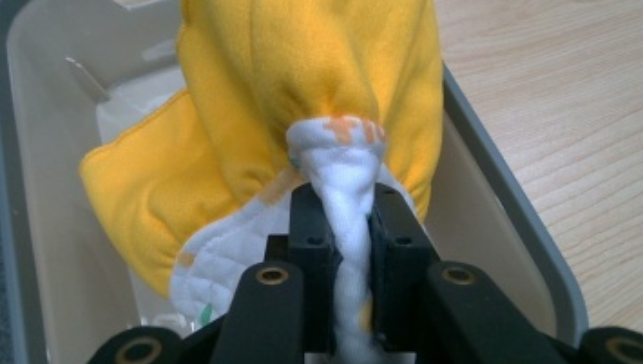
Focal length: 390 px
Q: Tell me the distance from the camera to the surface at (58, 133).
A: Around 208 mm
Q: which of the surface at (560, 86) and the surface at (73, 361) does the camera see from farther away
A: The surface at (560, 86)
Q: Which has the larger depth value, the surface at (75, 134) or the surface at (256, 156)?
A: The surface at (75, 134)
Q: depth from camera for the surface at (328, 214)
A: Around 88 mm
